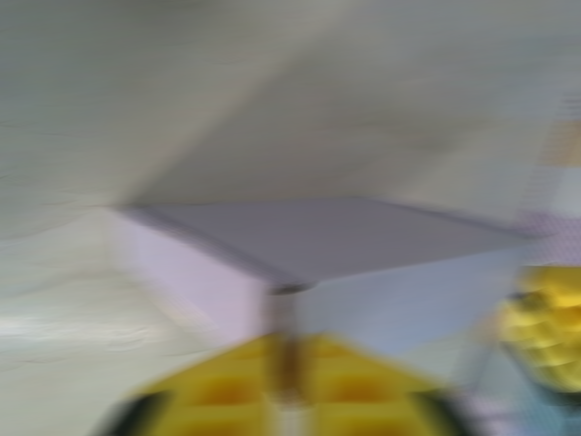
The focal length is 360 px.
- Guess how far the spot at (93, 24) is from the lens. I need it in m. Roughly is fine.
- 0.15 m
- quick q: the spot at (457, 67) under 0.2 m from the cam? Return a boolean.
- false
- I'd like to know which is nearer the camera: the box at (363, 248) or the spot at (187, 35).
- the box at (363, 248)
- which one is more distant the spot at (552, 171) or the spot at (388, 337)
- the spot at (552, 171)
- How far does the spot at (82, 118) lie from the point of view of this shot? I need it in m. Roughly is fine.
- 0.16 m
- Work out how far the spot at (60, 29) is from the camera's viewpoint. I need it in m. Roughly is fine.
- 0.14 m
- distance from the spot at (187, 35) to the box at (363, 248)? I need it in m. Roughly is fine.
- 0.13 m
